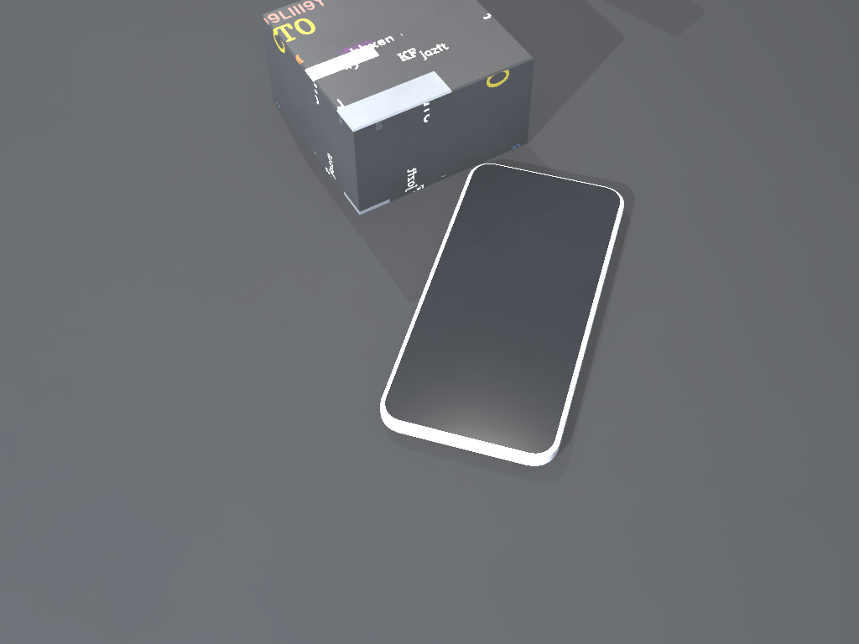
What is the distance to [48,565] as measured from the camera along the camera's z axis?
453mm

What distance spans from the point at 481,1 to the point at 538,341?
9.69 inches

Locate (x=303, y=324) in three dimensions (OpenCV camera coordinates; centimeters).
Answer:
(-5.6, 0.1, 52.4)

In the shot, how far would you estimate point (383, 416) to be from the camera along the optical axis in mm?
486

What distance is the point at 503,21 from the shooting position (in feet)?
2.138

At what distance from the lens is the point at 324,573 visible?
0.450 meters

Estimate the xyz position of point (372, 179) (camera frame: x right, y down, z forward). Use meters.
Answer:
(-0.027, -0.067, 0.549)

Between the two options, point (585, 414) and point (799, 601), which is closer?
point (799, 601)

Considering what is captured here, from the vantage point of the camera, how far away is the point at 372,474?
47.7 cm

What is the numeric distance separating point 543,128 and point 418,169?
0.257 feet

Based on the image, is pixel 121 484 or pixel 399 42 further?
pixel 399 42

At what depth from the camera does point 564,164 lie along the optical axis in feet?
1.914

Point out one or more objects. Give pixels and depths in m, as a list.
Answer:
- phone [506, 315]: 0.515 m

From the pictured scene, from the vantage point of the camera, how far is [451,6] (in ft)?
1.875

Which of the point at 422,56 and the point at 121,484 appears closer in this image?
the point at 121,484

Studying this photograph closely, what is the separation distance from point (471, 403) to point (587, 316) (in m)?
0.069

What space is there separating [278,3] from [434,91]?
172mm

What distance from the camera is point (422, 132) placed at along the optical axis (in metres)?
0.544
